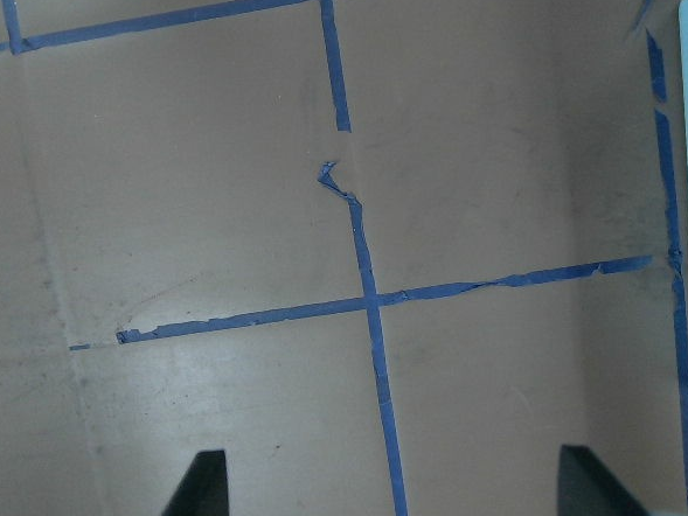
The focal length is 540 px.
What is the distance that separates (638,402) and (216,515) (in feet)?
1.314

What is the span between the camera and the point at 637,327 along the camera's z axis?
1.380 ft

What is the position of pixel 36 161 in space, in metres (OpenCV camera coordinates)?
(-0.243, -0.076, 0.430)

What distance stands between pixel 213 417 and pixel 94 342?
0.115m

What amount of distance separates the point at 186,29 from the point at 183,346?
0.811 ft

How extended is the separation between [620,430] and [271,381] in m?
0.286

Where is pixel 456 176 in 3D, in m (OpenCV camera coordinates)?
(0.086, -0.063, 0.414)

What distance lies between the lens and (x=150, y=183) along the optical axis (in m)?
0.428

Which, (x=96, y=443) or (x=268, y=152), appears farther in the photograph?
(x=96, y=443)

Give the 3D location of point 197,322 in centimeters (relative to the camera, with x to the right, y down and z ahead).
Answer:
(-11.8, 5.3, 43.9)

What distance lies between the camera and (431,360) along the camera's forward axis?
43.3 cm

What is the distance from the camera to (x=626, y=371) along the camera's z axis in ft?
1.395

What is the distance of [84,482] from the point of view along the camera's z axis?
1.514ft

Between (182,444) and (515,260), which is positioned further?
(182,444)

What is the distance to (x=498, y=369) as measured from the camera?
1.413 feet

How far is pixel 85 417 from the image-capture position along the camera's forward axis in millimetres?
454

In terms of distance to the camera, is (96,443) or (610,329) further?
(96,443)

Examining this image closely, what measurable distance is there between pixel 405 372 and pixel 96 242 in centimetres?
27.0

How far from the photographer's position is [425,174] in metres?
0.416

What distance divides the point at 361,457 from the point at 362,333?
10.5 centimetres

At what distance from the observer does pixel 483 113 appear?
0.408 metres
